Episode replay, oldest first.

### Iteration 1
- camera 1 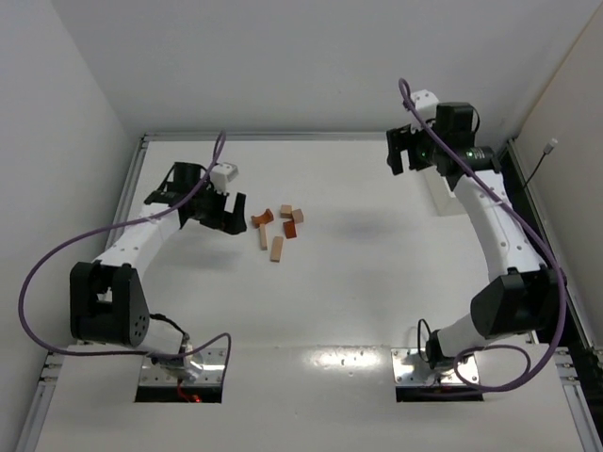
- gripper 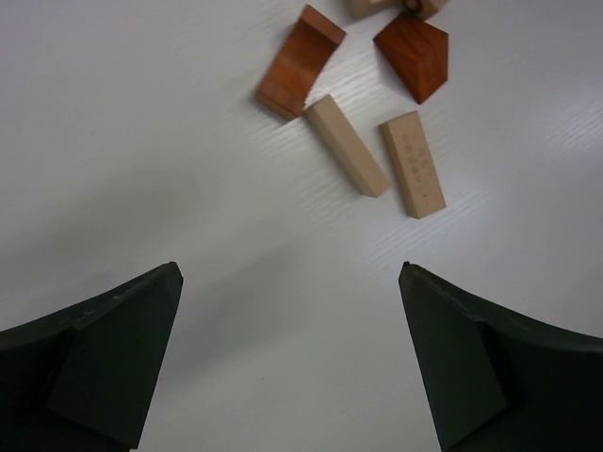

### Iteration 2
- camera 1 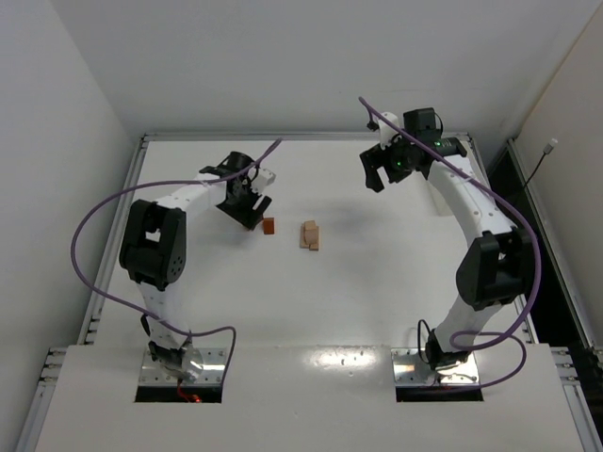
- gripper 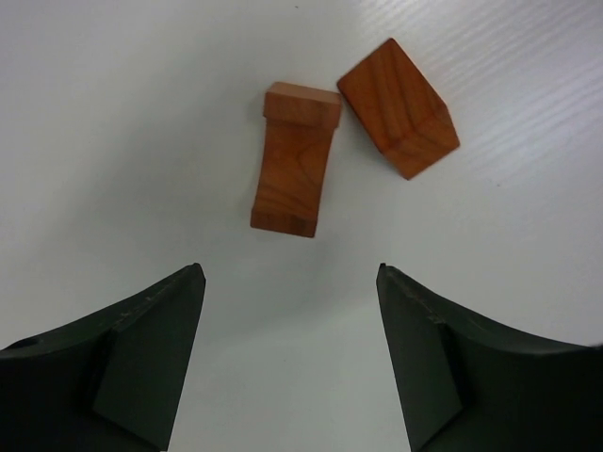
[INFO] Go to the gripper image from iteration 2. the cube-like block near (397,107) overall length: 5.5 centimeters.
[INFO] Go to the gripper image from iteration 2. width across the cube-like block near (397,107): 2.9 centimeters.
